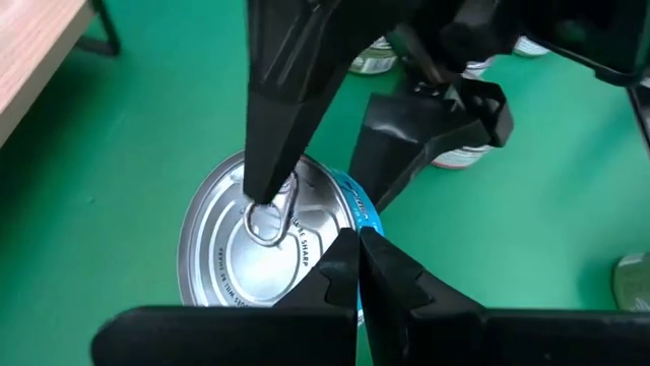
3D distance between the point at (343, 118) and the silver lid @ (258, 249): 16.3 cm
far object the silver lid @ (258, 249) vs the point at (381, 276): the silver lid @ (258, 249)
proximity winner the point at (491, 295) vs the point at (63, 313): the point at (63, 313)
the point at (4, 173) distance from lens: 18.3 cm
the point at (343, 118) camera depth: 26.2 cm
